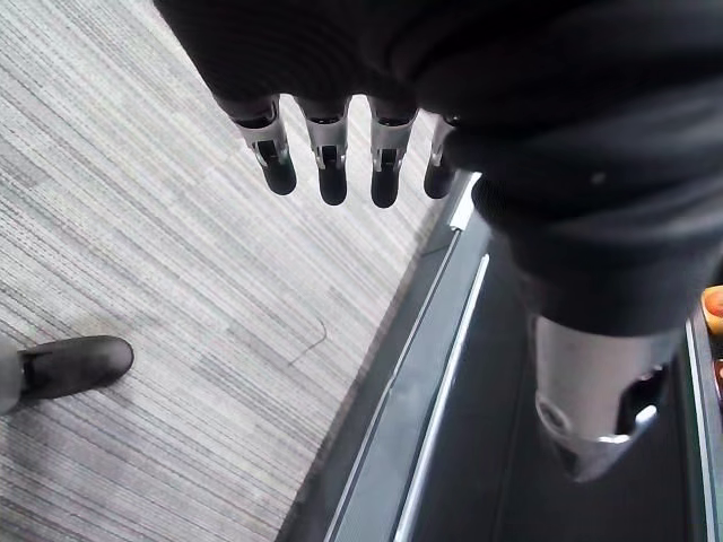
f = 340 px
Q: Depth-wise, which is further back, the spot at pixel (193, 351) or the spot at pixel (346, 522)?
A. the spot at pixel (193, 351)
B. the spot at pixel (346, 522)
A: A
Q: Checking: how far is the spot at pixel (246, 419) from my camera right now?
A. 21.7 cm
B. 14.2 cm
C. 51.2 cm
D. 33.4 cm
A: C
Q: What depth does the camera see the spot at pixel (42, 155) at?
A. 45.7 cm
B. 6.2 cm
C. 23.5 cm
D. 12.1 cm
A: A
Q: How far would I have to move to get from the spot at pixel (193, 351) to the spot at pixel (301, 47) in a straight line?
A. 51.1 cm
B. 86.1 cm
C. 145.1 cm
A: A
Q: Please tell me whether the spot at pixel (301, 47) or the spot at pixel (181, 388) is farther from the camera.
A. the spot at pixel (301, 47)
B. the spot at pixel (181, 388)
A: B
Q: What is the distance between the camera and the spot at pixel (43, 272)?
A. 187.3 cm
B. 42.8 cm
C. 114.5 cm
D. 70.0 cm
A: B
